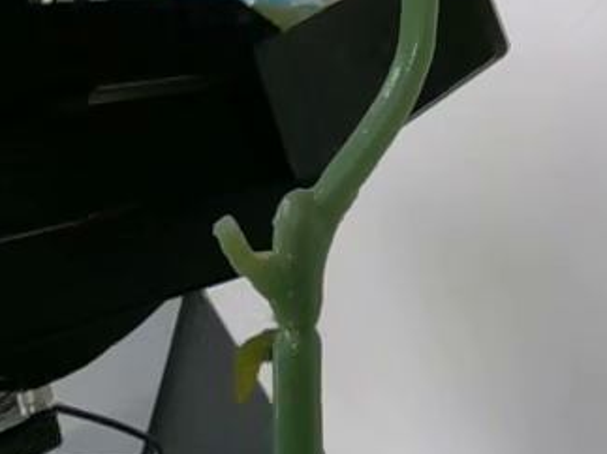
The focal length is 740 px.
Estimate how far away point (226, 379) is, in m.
2.58
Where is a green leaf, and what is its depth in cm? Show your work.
Pixel: (250, 357)
Opposite edges: (235, 384), (269, 328)
Apparent size = sqrt((269 - 235)**2 + (384 - 328)**2) = 66 px
Actual size ~ 6.8 cm
Depth = focal length * actual size / apparent size = 740 * 6.8 / 66 = 76.2 cm
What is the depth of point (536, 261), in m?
0.48
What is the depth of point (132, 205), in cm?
14.0
